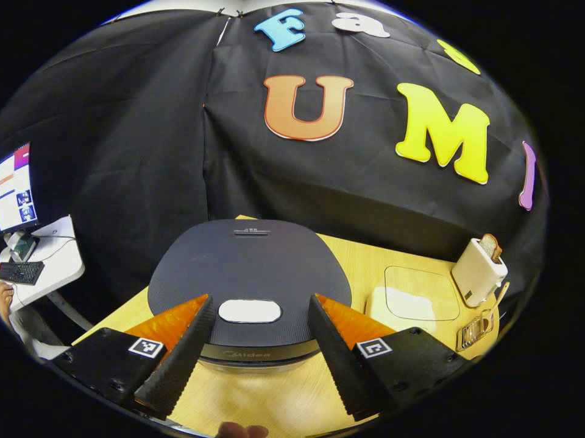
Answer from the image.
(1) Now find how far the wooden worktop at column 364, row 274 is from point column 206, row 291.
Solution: around 17.4 inches
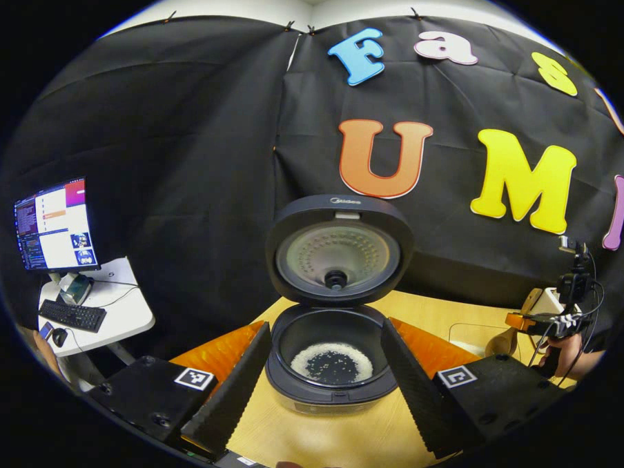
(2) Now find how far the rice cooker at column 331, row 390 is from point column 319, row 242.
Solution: around 9.3 inches
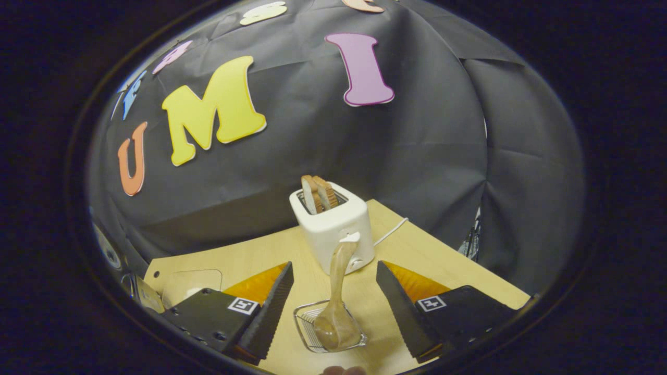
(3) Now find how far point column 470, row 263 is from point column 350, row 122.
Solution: around 19.1 inches
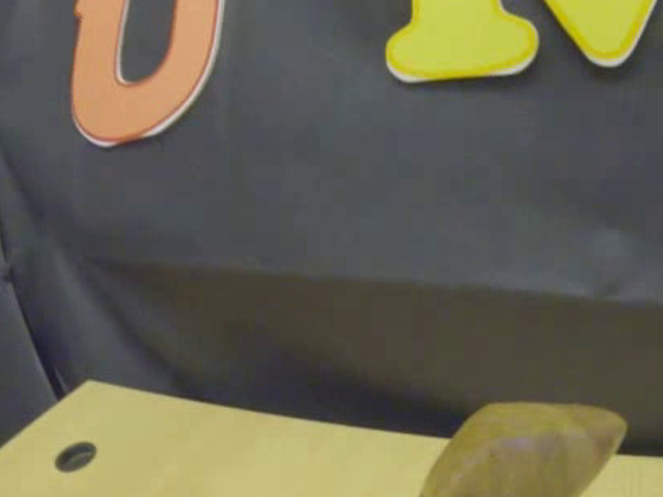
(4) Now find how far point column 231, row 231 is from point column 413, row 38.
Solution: around 10.2 inches
